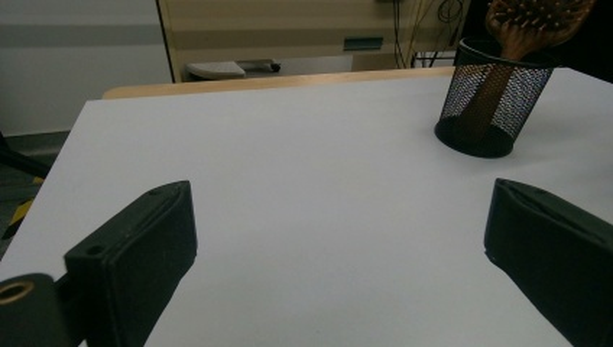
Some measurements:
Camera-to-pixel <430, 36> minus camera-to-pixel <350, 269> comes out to 143 centimeters.
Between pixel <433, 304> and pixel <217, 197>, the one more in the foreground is pixel <433, 304>.
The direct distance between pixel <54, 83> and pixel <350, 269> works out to 146 centimeters.
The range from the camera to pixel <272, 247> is 22 centimeters.
